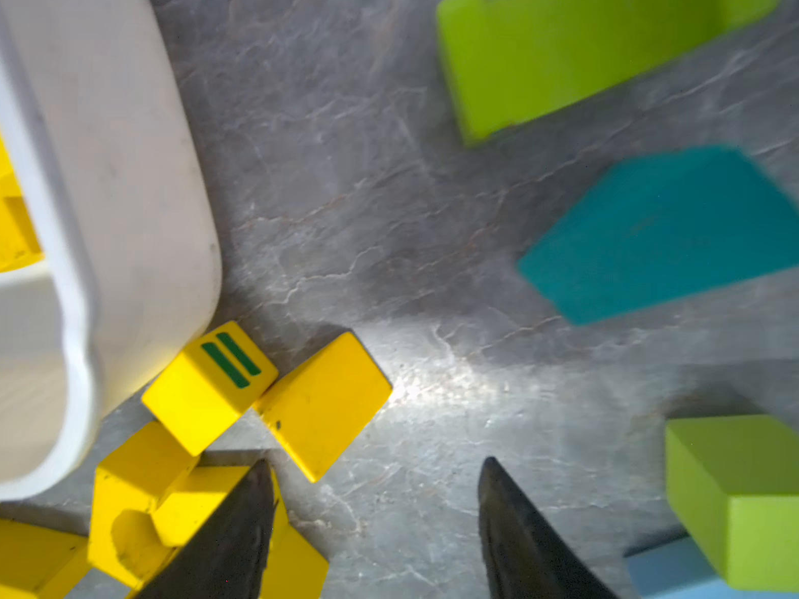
Query: In the camera image, which side of the gripper is the bright yellow painted wooden block at x=10, y=559 on: left or right?
Result: Left
Query: Approaching the bright yellow painted wooden block at x=10, y=559: gripper down or up in the image?
Result: Down
Query: the move from the white plastic tub at x=16, y=354 to the bright yellow painted wooden block at x=10, y=559 in camera left/right, up/down, forward/back?
Result: Left by 1.1 in, then down by 4.3 in, then forward by 0.9 in
